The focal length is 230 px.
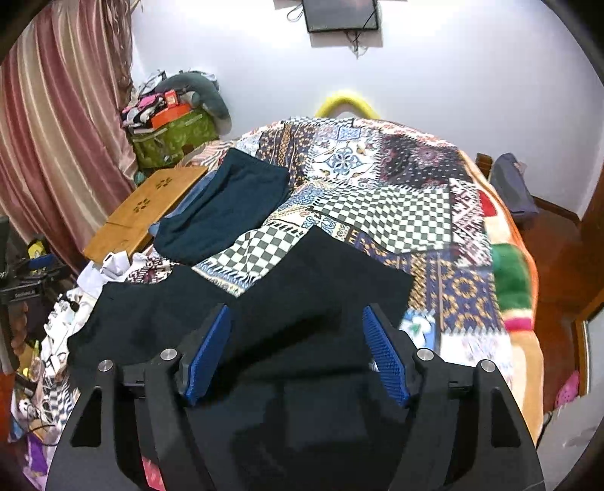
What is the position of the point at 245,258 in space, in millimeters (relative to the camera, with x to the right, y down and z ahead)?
(-76, 12, 353)

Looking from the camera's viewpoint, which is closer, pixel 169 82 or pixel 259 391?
pixel 259 391

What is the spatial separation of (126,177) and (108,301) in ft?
4.98

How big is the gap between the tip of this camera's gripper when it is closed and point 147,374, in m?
0.09

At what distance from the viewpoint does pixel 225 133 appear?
1.65 metres

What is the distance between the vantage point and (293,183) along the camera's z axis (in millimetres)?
615

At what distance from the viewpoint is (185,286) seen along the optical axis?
285mm

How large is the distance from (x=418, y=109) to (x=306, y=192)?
117.2 centimetres

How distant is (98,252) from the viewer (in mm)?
574

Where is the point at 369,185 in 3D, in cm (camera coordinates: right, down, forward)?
(18.0, -15.8, 53.4)

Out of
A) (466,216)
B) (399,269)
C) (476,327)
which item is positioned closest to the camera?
(476,327)

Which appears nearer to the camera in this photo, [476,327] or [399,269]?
[476,327]

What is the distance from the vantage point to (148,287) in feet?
0.99

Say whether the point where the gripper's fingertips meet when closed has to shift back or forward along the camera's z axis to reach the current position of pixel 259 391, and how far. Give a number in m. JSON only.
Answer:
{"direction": "forward", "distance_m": 0.060}

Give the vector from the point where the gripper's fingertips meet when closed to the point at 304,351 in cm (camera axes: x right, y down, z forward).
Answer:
(0.8, 6.6, 9.3)

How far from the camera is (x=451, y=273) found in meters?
0.30

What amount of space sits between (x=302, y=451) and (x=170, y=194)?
0.81 m

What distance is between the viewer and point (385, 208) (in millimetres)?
438

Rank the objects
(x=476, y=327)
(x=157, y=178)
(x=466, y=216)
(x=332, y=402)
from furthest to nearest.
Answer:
(x=157, y=178)
(x=466, y=216)
(x=476, y=327)
(x=332, y=402)

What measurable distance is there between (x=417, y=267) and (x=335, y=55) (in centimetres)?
131.7

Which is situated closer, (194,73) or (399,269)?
(399,269)

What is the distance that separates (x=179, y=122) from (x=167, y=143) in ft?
0.55

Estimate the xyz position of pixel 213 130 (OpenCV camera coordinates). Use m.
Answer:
(-0.630, -0.927, 1.553)

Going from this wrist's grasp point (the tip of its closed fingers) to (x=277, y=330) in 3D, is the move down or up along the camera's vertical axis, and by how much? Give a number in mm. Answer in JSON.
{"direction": "down", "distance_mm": 43}

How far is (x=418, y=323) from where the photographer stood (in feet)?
0.85

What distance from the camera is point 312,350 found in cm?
22.3

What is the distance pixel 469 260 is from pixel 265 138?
0.65 m
